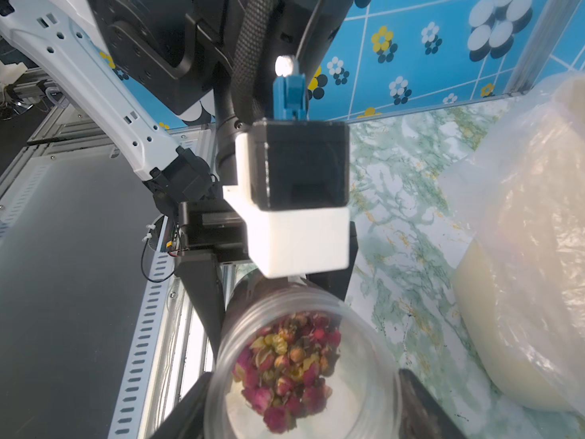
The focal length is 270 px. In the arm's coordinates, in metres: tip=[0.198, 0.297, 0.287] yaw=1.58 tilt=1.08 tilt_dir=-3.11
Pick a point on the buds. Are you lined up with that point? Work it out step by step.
Buds: pixel (286, 373)
Going straight down, the gripper lands at: (307, 423)
Offset right in the picture ≈ -0.006 m
Offset up in the picture ≈ 0.008 m
Picture right, in the arm's axes = (cos(yaw), sin(yaw)) = (cos(1.58), sin(1.58)) = (-0.009, 1.000)
Picture up, in the arm's axes = (-sin(yaw), cos(yaw)) = (-1.000, -0.009)
Move = offset right × picture right + offset up × picture up = -0.006 × (-0.009, 1.000) + 0.008 × (-1.000, -0.009) = (-0.008, -0.006) m
New position = tip + move = (0.198, 0.297) + (-0.008, -0.006) = (0.190, 0.291) m
Distance to move = √((-0.008)² + (-0.006)²) = 0.010 m
Lined up (within 0.02 m)? 0.010 < 0.02, so yes
